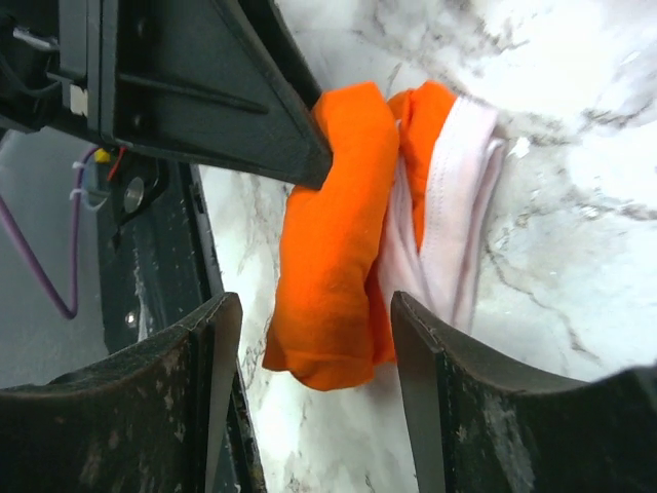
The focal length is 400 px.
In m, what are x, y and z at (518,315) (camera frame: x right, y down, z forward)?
(0.067, 0.024, 0.142)

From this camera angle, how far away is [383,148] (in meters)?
0.142

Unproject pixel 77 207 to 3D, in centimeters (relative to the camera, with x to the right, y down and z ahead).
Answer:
(-26.2, -4.3, 41.1)

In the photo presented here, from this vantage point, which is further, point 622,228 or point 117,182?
point 117,182

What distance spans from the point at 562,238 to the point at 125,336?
0.297m

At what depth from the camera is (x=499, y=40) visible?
0.166 m

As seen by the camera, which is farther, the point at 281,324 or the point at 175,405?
the point at 281,324

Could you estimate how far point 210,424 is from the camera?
0.108 meters

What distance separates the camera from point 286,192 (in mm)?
229

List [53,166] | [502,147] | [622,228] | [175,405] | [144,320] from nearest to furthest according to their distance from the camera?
[175,405] → [622,228] → [502,147] → [144,320] → [53,166]

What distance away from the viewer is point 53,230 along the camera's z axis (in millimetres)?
451

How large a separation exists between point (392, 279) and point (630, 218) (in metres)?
0.081

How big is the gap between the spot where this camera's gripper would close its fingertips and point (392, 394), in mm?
54

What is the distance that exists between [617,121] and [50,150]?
603 millimetres

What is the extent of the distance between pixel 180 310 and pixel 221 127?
0.165m

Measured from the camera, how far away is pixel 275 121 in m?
0.144

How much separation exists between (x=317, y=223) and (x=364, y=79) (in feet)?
0.353

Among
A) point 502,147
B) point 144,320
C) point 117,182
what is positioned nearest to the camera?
point 502,147

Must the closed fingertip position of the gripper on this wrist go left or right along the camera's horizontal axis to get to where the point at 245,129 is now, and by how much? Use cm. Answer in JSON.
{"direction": "left", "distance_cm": 2.5}

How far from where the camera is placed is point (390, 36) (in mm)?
203

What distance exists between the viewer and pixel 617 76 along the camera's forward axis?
13.7 cm

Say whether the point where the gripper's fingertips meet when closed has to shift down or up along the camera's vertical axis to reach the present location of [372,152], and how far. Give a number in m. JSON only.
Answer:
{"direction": "up", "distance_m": 0.053}

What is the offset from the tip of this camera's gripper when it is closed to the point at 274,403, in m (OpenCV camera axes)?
(-0.023, 0.059, 0.055)

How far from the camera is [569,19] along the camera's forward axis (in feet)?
0.494

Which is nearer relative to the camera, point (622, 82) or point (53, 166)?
point (622, 82)

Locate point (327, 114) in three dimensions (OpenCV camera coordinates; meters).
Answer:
(-0.001, -0.051, 0.151)

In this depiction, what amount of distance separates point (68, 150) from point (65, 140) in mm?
24
